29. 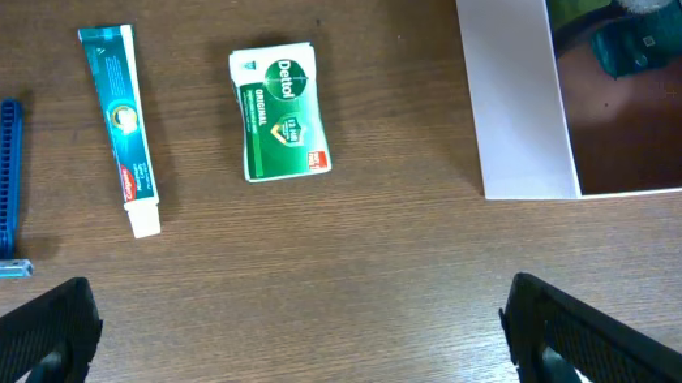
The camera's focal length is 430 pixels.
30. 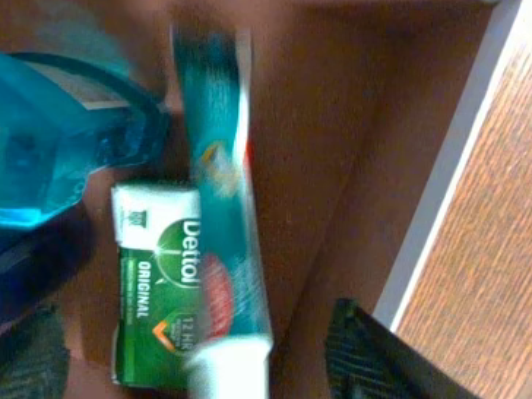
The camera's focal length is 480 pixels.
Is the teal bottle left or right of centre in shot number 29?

right

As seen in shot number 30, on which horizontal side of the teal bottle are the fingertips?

right

